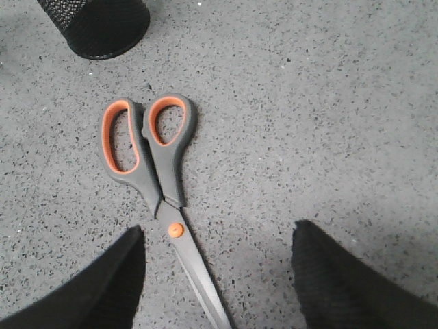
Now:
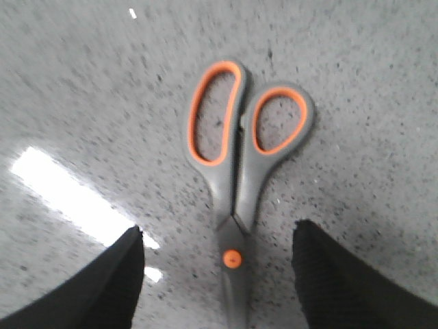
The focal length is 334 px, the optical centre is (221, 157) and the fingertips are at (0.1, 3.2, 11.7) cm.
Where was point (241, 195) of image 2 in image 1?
[163, 181]
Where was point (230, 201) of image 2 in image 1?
[157, 189]
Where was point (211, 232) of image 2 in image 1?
[155, 223]
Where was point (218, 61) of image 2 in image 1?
[112, 105]
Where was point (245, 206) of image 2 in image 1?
[170, 188]
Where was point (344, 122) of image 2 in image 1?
[219, 102]
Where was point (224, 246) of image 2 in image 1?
[166, 225]
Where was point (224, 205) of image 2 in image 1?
[153, 194]
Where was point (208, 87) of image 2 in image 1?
[114, 127]
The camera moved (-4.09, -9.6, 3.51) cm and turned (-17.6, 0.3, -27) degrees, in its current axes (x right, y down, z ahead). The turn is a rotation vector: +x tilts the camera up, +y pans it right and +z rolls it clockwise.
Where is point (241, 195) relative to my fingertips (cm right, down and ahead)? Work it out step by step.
In image 1: (163, 181)
Lens distortion: small
With the camera's turn undone = (163, 181) rotated by (17.6, -0.3, 27) degrees = (179, 50)
Parallax in y = 50 - 195 = -145 px
Pixels from centre = 50 - 157 = -107 px
Depth = (focal length * move down - pixels from centre * move ahead) / parallax = (334 * (-9.6) - (-107) * 3.51) / (-145) = (-3206.4 - (-375.57)) / (-145) = -2830.83 / (-145) = 19.5 cm
Right of the camera = (x - centre x) * depth / focal length = (241 - 221) * 19.5 / 334 = 1.2 cm
Down from the camera = (y - centre y) * depth / focal length = (195 - 157) * 19.5 / 334 = 2.2 cm
Offset = (right, down, depth) - fingertips = (1.2, 2.2, 19.5) - (0.1, 3.2, 11.7) = (1.1, -1.0, 7.8) cm
Would closing now pinch that exact spot? no
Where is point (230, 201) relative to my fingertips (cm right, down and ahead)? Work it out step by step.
In image 1: (157, 189)
Lens distortion: small
With the camera's turn undone = (157, 189) rotated by (17.6, -0.3, 27) degrees = (170, 55)
Parallax in y = 55 - 201 = -146 px
Pixels from centre = 55 - 157 = -102 px
Depth = (focal length * move down - pixels from centre * move ahead) / parallax = (334 * (-9.6) - (-102) * 3.51) / (-146) = (-3206.4 - (-358.02)) / (-146) = -2848.38 / (-146) = 19.5 cm
Right of the camera = (x - centre x) * depth / focal length = (230 - 221) * 19.5 / 334 = 0.5 cm
Down from the camera = (y - centre y) * depth / focal length = (201 - 157) * 19.5 / 334 = 2.6 cm
Offset = (right, down, depth) - fingertips = (0.5, 2.6, 19.5) - (0.1, 3.2, 11.7) = (0.4, -0.6, 7.8) cm
Would closing now pinch that exact spot? no
